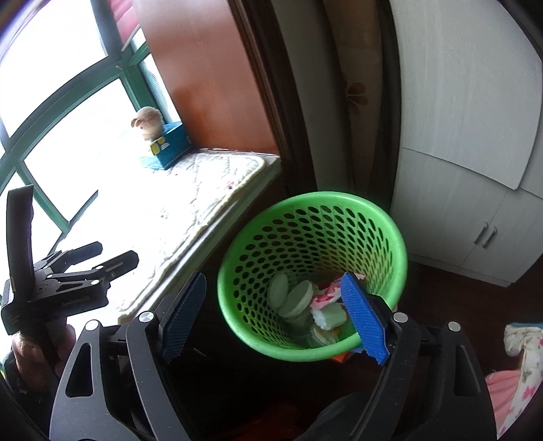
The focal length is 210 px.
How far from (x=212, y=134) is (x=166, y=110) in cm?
57.7

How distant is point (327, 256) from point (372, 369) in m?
0.468

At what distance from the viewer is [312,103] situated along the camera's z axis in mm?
411

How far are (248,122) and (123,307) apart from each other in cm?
38.9

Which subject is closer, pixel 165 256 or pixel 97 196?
pixel 165 256

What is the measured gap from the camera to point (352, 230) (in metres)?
0.360

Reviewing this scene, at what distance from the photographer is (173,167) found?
510 mm

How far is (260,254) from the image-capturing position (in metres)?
0.381

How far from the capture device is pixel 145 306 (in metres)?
0.242

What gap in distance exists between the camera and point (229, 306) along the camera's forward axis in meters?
0.260

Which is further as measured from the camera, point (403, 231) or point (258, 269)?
point (403, 231)

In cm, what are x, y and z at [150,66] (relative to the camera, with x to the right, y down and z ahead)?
(-54.1, -67.2, 61.2)

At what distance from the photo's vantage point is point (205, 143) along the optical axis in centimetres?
50.3

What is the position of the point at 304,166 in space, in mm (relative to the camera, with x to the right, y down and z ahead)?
(69, -117, 446)

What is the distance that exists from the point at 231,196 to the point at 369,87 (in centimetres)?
46.6

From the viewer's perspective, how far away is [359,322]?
0.286 feet

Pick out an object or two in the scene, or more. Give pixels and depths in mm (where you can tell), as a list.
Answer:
- green mesh basket [339,200]
- pink snack wrapper [326,293]: 380 mm

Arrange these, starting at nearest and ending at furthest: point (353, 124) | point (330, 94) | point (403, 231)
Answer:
1. point (330, 94)
2. point (353, 124)
3. point (403, 231)
